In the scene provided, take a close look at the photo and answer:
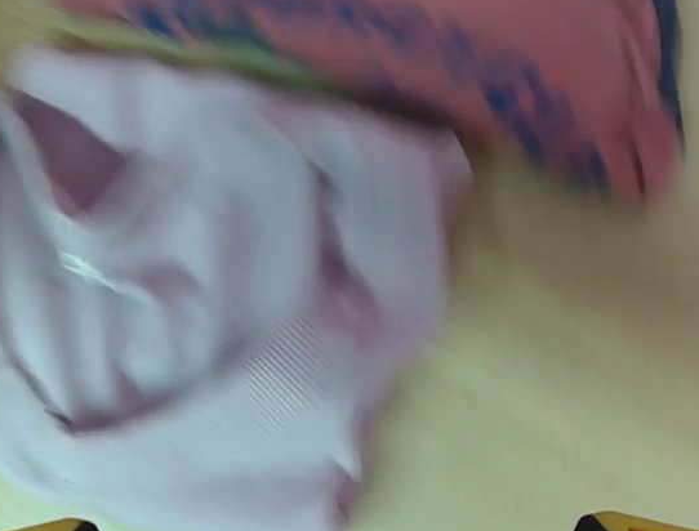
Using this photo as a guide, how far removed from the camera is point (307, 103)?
0.694ft

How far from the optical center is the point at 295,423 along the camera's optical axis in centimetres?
18.1

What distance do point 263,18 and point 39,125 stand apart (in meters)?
0.116

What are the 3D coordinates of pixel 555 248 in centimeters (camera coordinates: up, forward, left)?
(0.7, 20.5, -8.2)

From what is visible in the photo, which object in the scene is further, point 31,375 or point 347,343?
point 31,375

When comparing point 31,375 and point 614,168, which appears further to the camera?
point 31,375

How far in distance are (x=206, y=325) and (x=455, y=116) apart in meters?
0.123

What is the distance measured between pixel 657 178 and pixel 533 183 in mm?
53

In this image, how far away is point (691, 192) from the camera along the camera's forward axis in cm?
20.3

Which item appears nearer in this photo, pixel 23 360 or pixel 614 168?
pixel 614 168

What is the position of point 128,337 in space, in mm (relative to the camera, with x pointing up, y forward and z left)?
(-29, 210, 91)

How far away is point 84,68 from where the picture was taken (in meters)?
0.226

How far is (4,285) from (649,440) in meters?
0.301

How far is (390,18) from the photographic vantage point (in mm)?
196

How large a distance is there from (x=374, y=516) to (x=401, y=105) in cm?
16.6

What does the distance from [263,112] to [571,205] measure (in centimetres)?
12.9

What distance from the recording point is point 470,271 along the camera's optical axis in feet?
0.679

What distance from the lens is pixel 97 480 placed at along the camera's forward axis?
18.4 centimetres

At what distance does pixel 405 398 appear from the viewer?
20.3 centimetres

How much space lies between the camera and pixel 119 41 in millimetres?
231

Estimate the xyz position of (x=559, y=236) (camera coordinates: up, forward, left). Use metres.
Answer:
(0.012, 0.206, -0.084)
